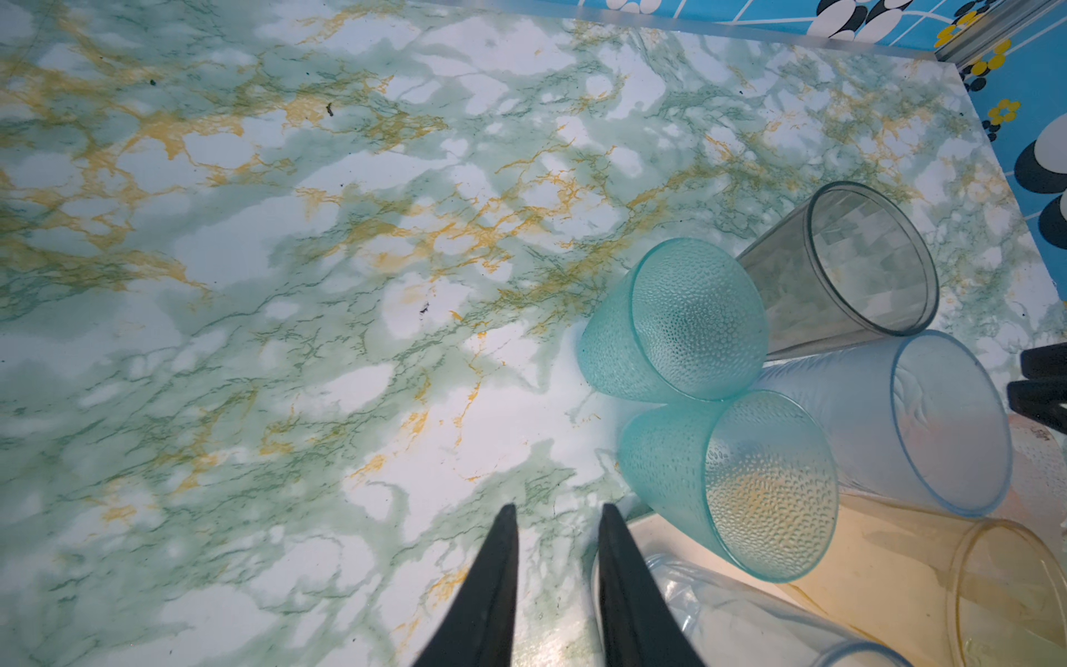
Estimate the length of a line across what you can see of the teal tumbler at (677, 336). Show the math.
True size ≈ 7.5 cm
Edges: (621, 283), (737, 393)
Size in the image = √((737 − 621)² + (393 − 283)²) = 160 px
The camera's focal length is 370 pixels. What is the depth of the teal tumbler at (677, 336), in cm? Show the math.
Depth = focal length × true size / size in the image = 370 × 7.5 / 160 = 17.3 cm
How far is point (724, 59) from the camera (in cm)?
41.2
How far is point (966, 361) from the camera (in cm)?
20.1
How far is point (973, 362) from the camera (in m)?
0.200
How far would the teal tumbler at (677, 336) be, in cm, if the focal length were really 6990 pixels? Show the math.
Depth = focal length × true size / size in the image = 6990 × 7.5 / 160 = 327.7 cm
